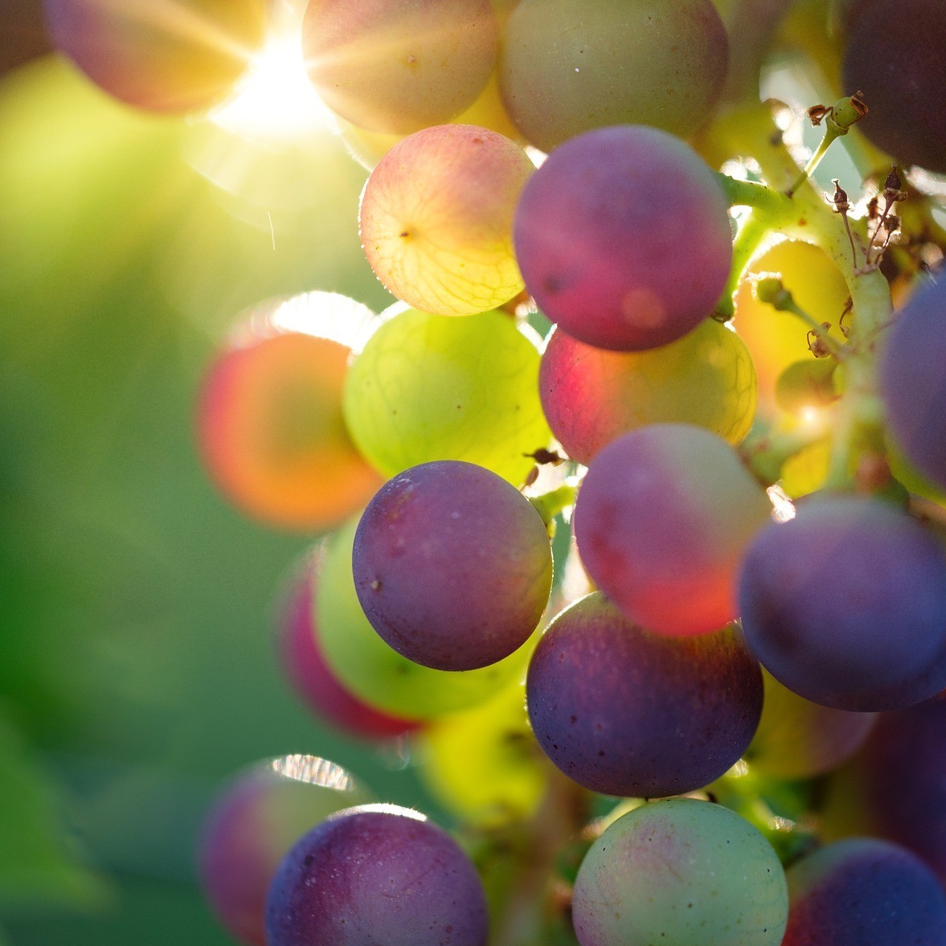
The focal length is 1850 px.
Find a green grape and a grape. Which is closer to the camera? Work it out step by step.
Green grape: pixel (382, 660), depth ≈ 13.7 cm
Grape: pixel (639, 702), depth ≈ 11.1 cm
Comparison: 11.1 < 13.7
Answer: grape
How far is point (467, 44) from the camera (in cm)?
12.0
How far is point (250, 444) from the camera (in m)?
0.142
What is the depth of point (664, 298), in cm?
10.6
